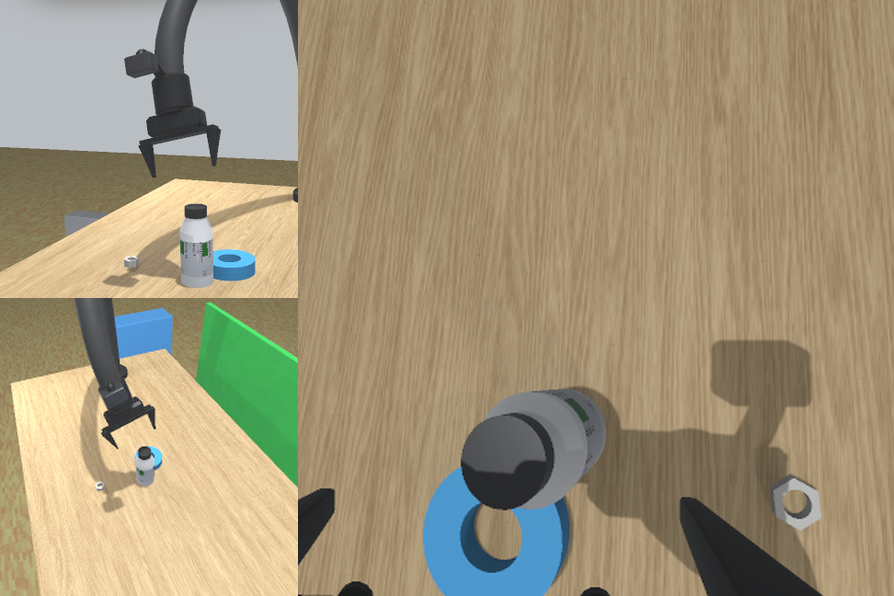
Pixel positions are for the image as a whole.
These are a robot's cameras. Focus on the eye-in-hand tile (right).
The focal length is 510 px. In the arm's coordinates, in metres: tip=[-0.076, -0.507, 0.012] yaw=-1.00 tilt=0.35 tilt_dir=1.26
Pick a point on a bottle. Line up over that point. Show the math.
Bottle: at (532, 448)
Going straight down, the gripper lands at: (563, 462)
Gap right in the picture: about -0.006 m
Gap up in the picture: about 0.007 m
Picture right, in the arm's axes = (cos(yaw), sin(yaw)) = (cos(-1.00), sin(-1.00)) = (0.540, -0.841)
Picture up, in the arm's axes = (-sin(yaw), cos(yaw)) = (0.841, 0.540)
Move = gap right * picture right + gap up * picture up = -0.006 * (0.540, -0.841) + 0.007 * (0.841, 0.540) = (0.003, 0.009) m
Goal = tip + move = (-0.076, -0.507) + (0.003, 0.009) = (-0.073, -0.498) m
Length of the move = sqrt(0.003^2 + 0.009^2) = 0.009 m
Already lined up (within 0.02 m)? 0.009 < 0.02, so yes
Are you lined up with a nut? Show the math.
Nut: at (805, 514)
Going straight down, the gripper lands at: (563, 462)
Gap right in the picture: about 0.099 m
Gap up in the picture: about -0.028 m
Picture right, in the arm's axes = (cos(yaw), sin(yaw)) = (cos(-1.00), sin(-1.00)) = (0.540, -0.841)
Picture up, in the arm's axes = (-sin(yaw), cos(yaw)) = (0.841, 0.540)
Move = gap right * picture right + gap up * picture up = 0.099 * (0.540, -0.841) + (-0.028) * (0.841, 0.540) = (0.030, -0.098) m
Goal = tip + move = (-0.076, -0.507) + (0.030, -0.098) = (-0.046, -0.605) m
Length of the move = sqrt(0.030^2 + (-0.098)^2) = 0.102 m
Lined up (within 0.02 m)? 0.102 >= 0.02, so no
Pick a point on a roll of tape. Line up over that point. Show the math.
Roll of tape: at (474, 564)
Going straight down, the gripper lands at: (563, 462)
Gap right in the picture: about -0.056 m
Gap up in the picture: about -0.060 m
Picture right, in the arm's axes = (cos(yaw), sin(yaw)) = (cos(-1.00), sin(-1.00)) = (0.540, -0.841)
Picture up, in the arm's axes = (-sin(yaw), cos(yaw)) = (0.841, 0.540)
Move = gap right * picture right + gap up * picture up = -0.056 * (0.540, -0.841) + (-0.060) * (0.841, 0.540) = (-0.081, 0.015) m
Goal = tip + move = (-0.076, -0.507) + (-0.081, 0.015) = (-0.157, -0.492) m
Length of the move = sqrt((-0.081)^2 + 0.015^2) = 0.082 m
Already lined up (within 0.02 m)? 0.082 >= 0.02, so no
